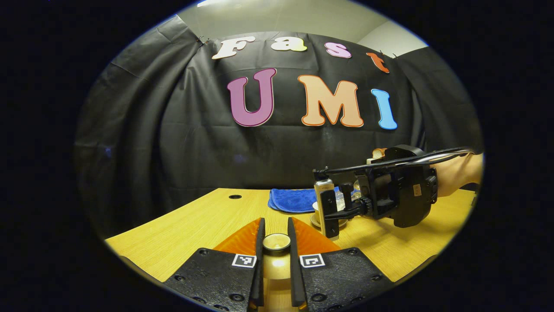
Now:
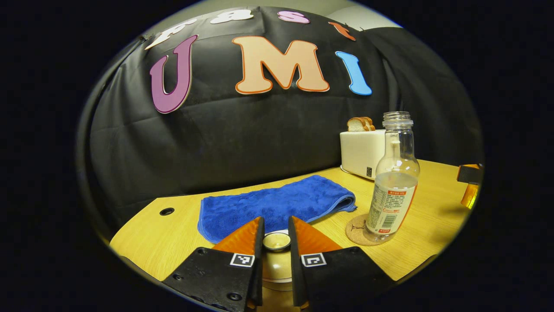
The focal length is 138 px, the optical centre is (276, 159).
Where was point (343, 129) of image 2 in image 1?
[369, 156]
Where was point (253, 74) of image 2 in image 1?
[313, 111]
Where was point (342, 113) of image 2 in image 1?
[370, 144]
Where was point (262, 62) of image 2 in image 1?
[319, 101]
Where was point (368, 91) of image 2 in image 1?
[394, 125]
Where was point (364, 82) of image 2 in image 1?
[391, 118]
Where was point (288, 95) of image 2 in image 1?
[334, 128]
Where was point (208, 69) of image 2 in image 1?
[282, 99]
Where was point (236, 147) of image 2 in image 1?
[295, 160]
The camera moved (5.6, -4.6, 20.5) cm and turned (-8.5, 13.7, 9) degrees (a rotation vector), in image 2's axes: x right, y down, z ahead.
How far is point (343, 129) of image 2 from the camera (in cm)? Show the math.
Same point in image 1: (369, 156)
Lens distortion: too large to triangulate
Depth ≈ 49.4 cm
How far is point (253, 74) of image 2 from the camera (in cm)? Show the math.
Same point in image 1: (313, 111)
Lens distortion: too large to triangulate
Depth ≈ 36.6 cm
